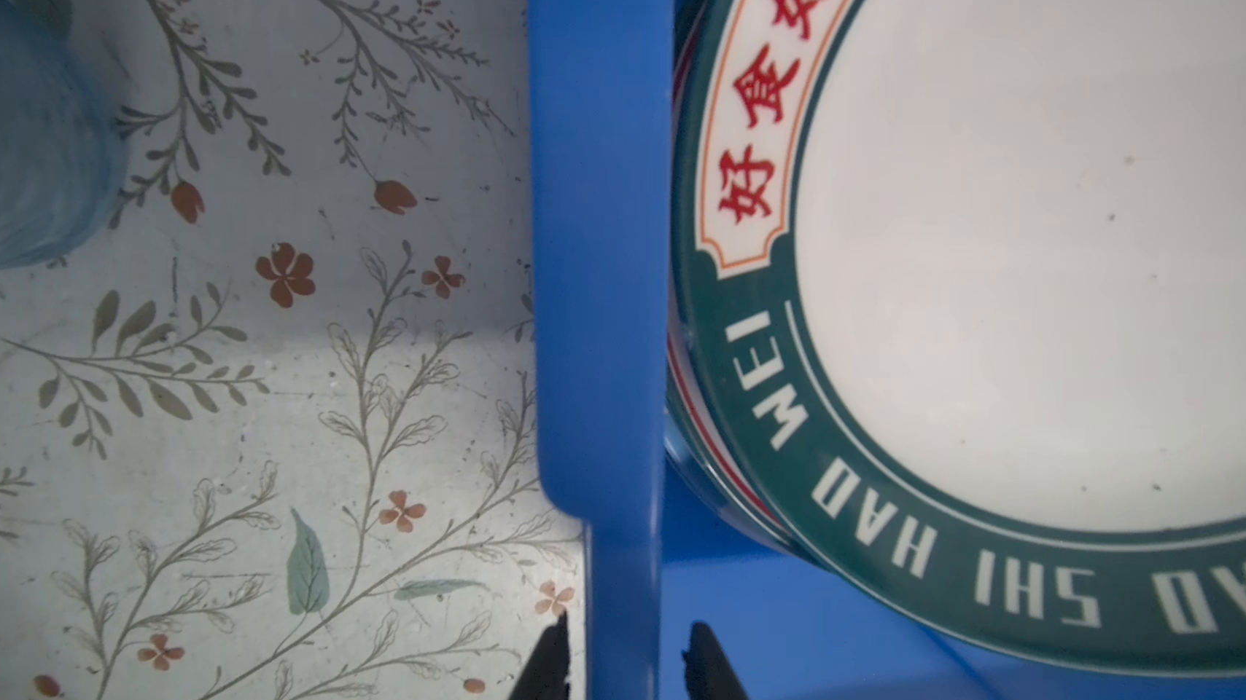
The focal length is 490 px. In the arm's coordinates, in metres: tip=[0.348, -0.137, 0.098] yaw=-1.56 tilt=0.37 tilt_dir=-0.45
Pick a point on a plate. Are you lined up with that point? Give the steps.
Plate: pixel (999, 246)
Going straight down, the gripper lands at: (619, 656)
Offset right in the image: about 0.082 m
Offset up in the image: about 0.074 m
Image right, in the arm's axes = (cos(yaw), sin(yaw)) = (cos(-1.56), sin(-1.56)) = (0.011, -1.000)
Image up, in the arm's axes = (-sin(yaw), cos(yaw)) = (1.000, 0.011)
Move = offset right * image right + offset up * image up = 0.082 * (0.011, -1.000) + 0.074 * (1.000, 0.011) = (0.075, -0.081) m
Goal = tip + move = (0.348, -0.137) + (0.075, -0.081) = (0.423, -0.218) m
Distance to move = sqrt(0.075^2 + (-0.081)^2) = 0.110 m
Lined up (within 0.02 m)? 0.110 >= 0.02, so no
